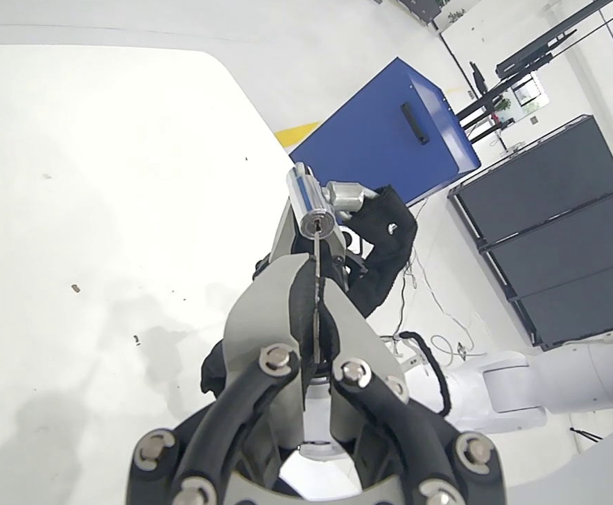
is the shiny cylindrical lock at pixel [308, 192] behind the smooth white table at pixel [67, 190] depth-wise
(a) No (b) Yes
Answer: a
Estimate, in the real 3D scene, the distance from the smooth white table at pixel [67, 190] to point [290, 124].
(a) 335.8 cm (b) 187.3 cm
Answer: b
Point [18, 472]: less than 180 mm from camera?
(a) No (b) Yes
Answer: a
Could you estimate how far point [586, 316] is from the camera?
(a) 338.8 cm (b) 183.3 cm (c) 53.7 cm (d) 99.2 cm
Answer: a
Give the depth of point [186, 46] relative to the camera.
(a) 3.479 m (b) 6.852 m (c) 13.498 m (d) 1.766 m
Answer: d
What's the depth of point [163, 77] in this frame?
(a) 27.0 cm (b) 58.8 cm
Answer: b
